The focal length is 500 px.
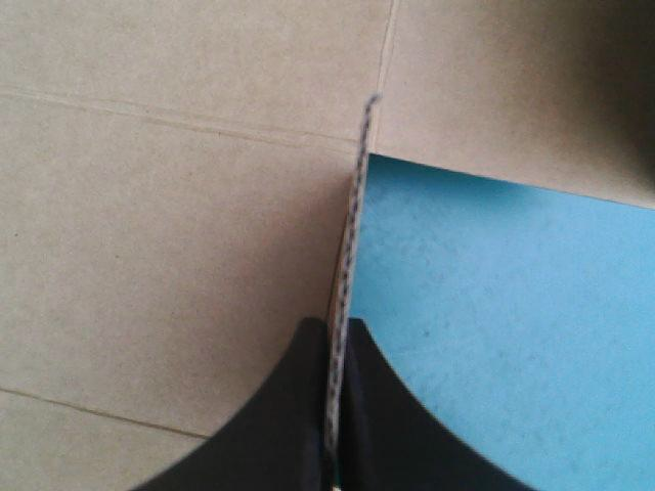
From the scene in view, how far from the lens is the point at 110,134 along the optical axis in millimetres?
216

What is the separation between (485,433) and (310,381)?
0.171 m

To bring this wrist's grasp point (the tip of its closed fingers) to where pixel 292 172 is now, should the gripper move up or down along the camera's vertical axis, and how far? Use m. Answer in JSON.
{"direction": "up", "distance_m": 0.054}

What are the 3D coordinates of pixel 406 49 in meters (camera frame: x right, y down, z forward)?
(0.036, -0.075, 0.222)

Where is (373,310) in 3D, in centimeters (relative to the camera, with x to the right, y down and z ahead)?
(2.1, 3.9, 22.4)

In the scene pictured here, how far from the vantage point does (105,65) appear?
0.706 ft

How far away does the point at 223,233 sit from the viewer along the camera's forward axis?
219 mm

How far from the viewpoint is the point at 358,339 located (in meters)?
0.106

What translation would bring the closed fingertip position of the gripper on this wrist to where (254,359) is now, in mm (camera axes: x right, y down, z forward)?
(-32, 28, 98)

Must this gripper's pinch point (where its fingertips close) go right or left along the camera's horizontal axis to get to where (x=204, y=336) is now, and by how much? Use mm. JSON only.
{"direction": "left", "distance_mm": 54}

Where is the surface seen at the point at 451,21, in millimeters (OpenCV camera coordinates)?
(55, -87, 223)

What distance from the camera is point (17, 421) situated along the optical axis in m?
0.213

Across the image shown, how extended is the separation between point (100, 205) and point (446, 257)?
0.496 feet

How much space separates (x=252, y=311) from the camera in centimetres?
22.0

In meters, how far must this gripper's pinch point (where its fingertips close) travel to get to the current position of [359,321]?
0.012

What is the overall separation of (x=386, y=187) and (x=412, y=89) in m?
0.045

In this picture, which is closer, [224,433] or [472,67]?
[224,433]

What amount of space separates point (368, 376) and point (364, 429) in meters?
0.017

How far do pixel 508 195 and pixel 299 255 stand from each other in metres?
0.097

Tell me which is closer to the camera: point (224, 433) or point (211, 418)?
point (224, 433)

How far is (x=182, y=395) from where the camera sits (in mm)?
218

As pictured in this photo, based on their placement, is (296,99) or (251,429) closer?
(251,429)

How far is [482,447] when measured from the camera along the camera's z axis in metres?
0.228

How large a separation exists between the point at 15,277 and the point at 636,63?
28.5 centimetres

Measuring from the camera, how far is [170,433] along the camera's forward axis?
219 mm
